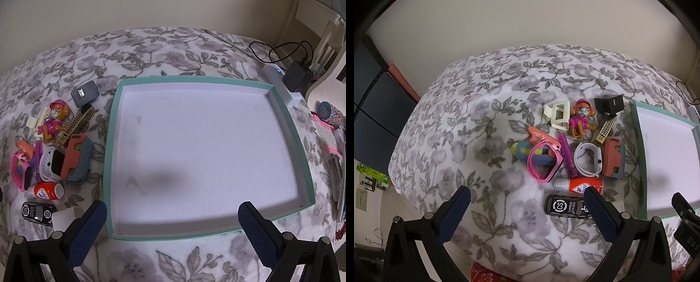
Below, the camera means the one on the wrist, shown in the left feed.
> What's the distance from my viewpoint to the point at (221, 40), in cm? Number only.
37.6
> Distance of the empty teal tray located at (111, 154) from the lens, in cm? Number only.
18.6
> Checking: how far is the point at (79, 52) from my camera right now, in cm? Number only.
34.4
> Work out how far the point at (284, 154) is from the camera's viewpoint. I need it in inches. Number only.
8.4
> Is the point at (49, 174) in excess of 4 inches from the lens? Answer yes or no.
yes
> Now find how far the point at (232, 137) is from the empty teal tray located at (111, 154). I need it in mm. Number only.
168
